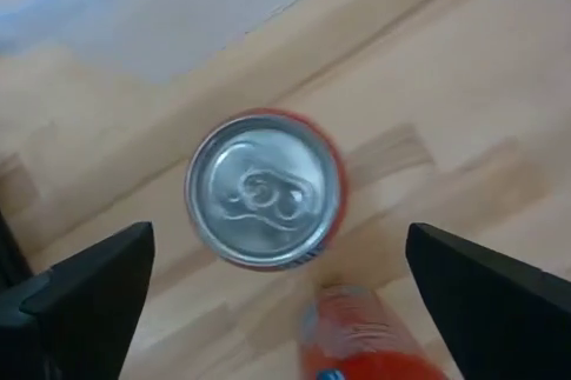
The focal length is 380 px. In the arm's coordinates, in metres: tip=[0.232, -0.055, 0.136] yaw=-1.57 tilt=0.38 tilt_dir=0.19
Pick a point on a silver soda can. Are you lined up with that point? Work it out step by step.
Silver soda can: at (266, 179)
Where the gripper would land: (282, 227)
Gap right in the picture ≈ -0.006 m
Gap up in the picture ≈ 0.017 m
Picture right, in the arm's axes = (cos(yaw), sin(yaw)) = (cos(-1.57), sin(-1.57)) = (0.001, -1.000)
Picture up, in the arm's axes = (-sin(yaw), cos(yaw)) = (1.000, 0.001)
Move = gap right × picture right + gap up × picture up = -0.006 × (0.001, -1.000) + 0.017 × (1.000, 0.001) = (0.017, 0.006) m
Goal = tip + move = (0.232, -0.055) + (0.017, 0.006) = (0.249, -0.049) m
Length of the move = √(0.017² + 0.006²) = 0.018 m
Lined up (within 0.02 m)? 0.018 < 0.02, so yes
